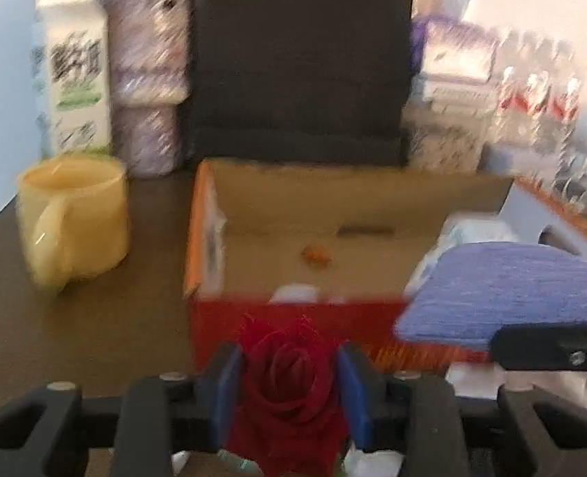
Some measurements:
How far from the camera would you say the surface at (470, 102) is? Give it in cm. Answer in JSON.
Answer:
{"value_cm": 59}
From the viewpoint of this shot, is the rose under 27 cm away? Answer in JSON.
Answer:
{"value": true}
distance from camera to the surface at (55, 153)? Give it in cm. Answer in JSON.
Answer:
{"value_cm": 54}
